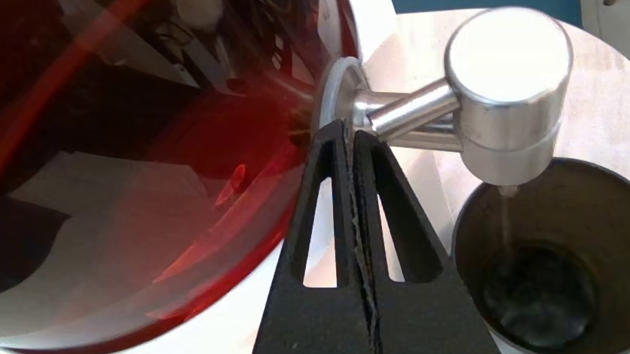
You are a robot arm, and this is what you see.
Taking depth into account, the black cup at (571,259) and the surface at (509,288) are 3.6 centimetres apart.
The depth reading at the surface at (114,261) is 11.4 centimetres.
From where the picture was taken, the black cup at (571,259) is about 27.3 centimetres away.
